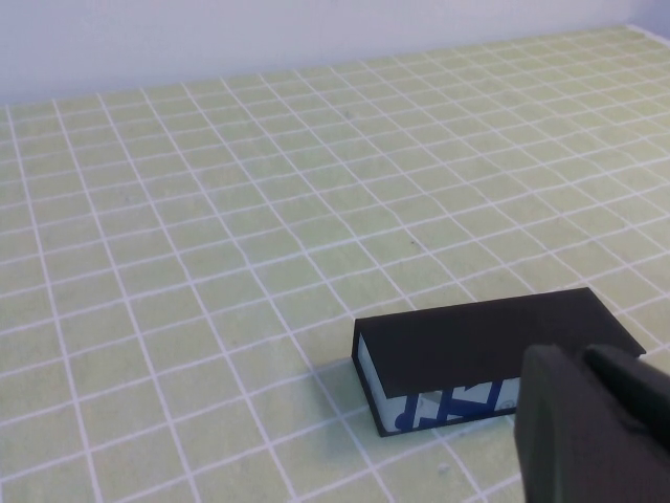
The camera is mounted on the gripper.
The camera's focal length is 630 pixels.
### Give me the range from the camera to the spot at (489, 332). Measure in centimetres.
39.5 centimetres

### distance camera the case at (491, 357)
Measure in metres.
0.380 metres

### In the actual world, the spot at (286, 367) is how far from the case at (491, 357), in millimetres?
135 millimetres

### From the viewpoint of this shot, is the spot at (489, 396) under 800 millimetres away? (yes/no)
yes

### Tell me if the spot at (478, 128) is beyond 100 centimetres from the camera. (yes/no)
no

